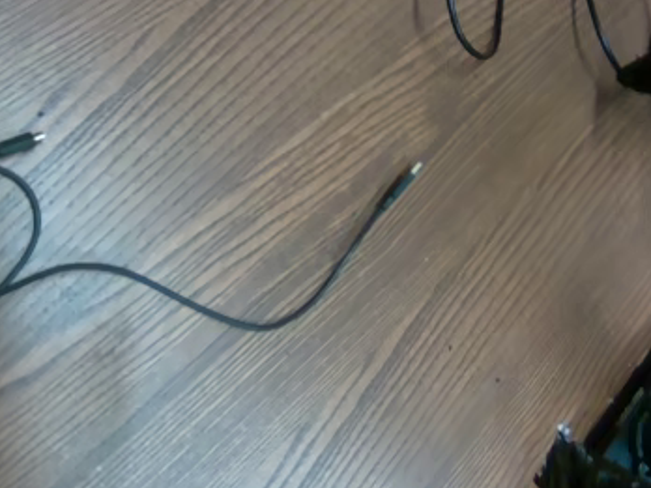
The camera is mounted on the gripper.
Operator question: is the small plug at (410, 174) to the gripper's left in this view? nope
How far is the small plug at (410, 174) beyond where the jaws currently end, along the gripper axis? about 38.9 cm
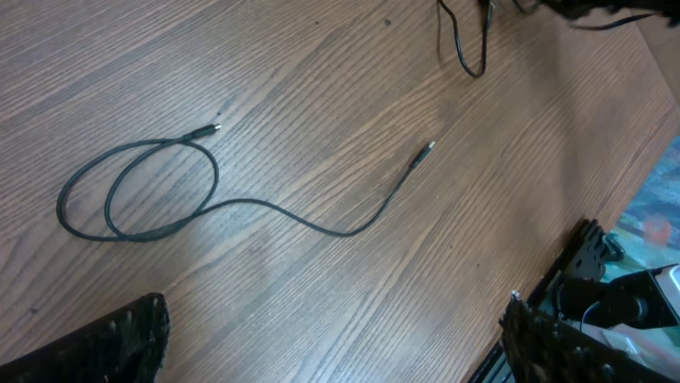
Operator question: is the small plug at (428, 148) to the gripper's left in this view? nope
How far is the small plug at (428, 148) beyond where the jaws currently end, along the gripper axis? about 38.8 cm
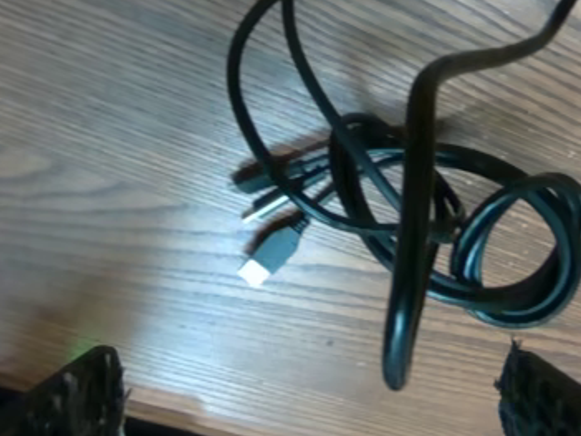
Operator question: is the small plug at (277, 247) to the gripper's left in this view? yep
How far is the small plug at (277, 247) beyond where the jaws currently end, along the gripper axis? about 16.5 cm
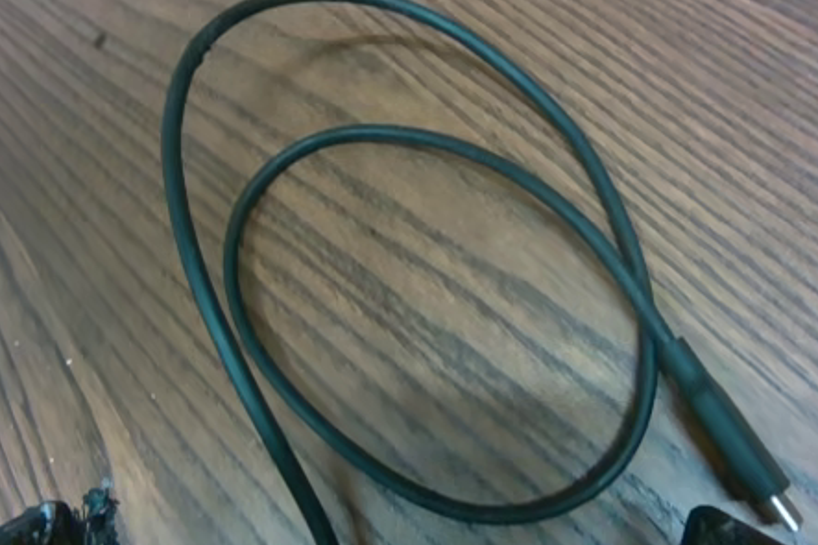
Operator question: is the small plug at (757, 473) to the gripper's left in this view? nope
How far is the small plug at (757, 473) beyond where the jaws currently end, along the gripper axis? about 2.3 cm
